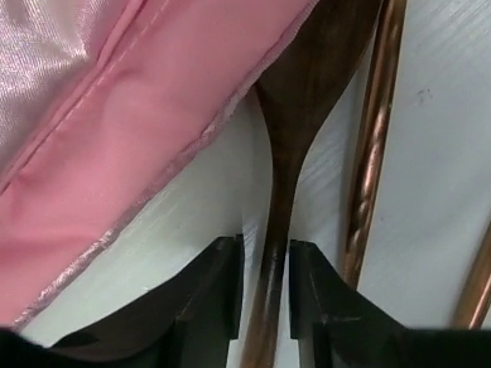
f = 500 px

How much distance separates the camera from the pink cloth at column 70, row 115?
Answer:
Around 0.122 m
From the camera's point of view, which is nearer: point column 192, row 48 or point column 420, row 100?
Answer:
Point column 192, row 48
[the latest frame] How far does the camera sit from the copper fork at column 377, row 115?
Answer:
Around 0.132 m
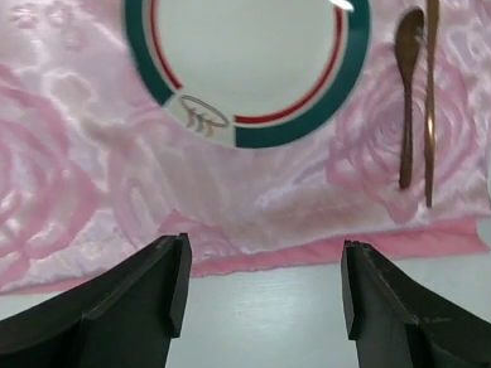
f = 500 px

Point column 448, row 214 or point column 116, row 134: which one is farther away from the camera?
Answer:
Point column 448, row 214
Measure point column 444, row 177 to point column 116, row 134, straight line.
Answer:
Around 0.304 m
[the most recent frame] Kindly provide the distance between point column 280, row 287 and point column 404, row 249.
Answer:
Around 0.126 m
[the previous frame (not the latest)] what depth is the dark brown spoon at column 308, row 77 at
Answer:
Around 0.122 m
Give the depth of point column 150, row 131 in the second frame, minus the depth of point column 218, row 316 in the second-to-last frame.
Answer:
0.255 m
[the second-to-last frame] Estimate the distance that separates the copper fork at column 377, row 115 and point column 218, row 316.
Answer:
Around 0.068 m
